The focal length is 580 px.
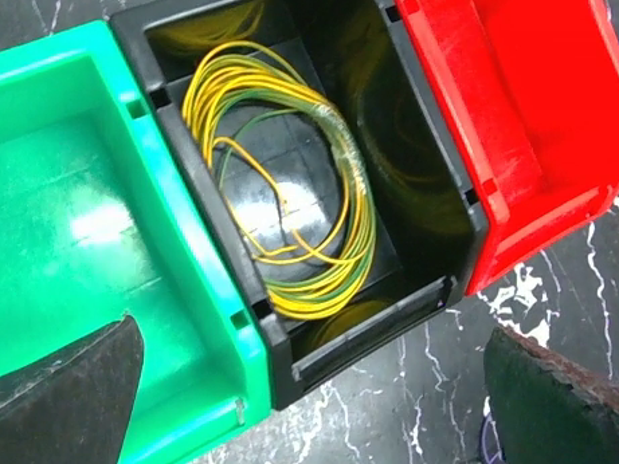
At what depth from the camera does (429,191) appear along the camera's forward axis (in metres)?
0.285

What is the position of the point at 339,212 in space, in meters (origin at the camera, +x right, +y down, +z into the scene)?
(0.017, -0.011, 0.329)

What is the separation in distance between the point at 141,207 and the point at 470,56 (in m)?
0.225

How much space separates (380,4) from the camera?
0.259 m

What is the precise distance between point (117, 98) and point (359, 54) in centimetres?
12.3

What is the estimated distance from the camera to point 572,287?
38.4 centimetres

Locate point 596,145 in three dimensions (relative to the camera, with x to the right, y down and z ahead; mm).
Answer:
(167, -50, 336)

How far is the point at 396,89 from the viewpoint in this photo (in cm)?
27.2

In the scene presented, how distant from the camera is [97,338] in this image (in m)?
0.131

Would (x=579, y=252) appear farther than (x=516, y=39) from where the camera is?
Yes

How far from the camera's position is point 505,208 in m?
0.270

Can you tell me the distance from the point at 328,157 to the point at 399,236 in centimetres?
6.0

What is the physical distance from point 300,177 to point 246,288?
4.38 inches

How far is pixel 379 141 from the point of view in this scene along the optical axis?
0.305m

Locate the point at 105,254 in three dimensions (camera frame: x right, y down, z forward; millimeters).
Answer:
(-99, 11, 283)

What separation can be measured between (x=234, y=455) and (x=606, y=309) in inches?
10.58

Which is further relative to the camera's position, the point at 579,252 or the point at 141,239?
the point at 579,252

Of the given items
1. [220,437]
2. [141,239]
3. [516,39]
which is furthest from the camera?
[516,39]

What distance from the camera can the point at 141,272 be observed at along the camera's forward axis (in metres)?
0.288

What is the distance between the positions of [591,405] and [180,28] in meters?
0.207

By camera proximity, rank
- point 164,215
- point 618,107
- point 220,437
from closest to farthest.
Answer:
point 164,215, point 220,437, point 618,107

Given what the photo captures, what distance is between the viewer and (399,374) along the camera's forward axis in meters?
0.335

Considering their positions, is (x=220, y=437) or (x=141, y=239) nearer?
(x=220, y=437)
